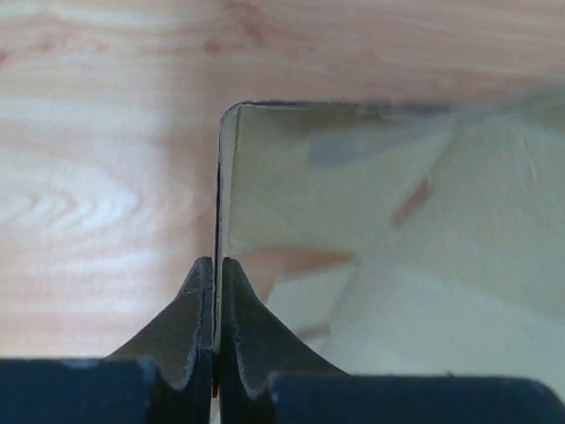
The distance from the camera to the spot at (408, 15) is 238 mm.
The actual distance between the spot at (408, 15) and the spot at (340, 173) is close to 81 mm.
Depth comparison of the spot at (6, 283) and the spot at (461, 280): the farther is the spot at (461, 280).
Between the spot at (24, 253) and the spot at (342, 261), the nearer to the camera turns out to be the spot at (24, 253).
